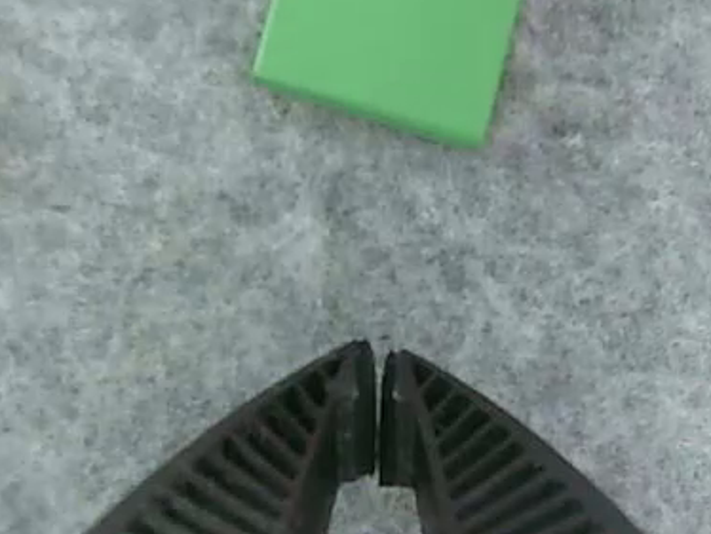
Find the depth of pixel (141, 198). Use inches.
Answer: 5.0
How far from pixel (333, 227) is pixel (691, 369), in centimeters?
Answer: 6.5
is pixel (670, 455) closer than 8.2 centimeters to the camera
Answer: no
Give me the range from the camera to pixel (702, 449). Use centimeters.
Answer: 14.4
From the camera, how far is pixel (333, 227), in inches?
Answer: 5.2
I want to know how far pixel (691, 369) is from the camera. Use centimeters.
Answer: 14.3
